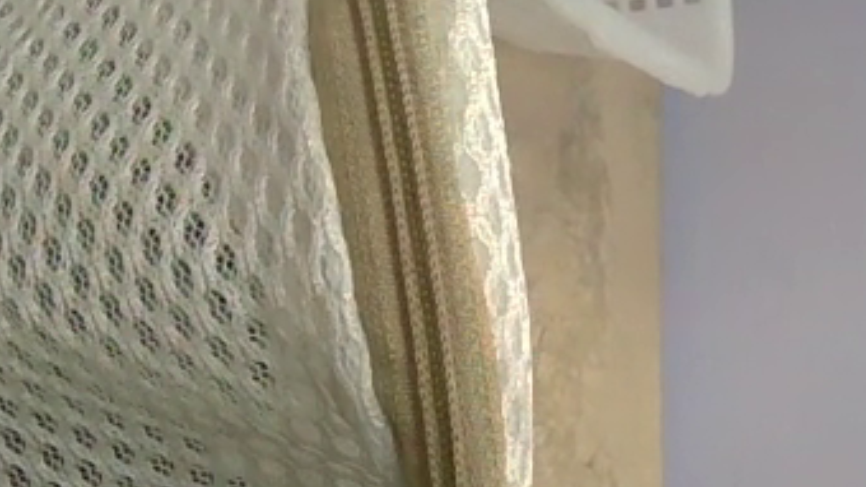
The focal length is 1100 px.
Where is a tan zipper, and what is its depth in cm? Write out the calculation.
Pixel: (380, 62)
Edge pixels: (335, 174), (449, 159)
Apparent size = √((449 − 335)² + (174 − 159)²) = 115 px
Real size ≈ 1.2 cm
Distance from the camera = focal length × real size ÷ apparent size = 1100 × 1.2 ÷ 115 = 11.5 cm
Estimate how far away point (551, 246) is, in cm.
59.5
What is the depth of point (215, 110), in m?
0.114
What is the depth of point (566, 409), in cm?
60.2
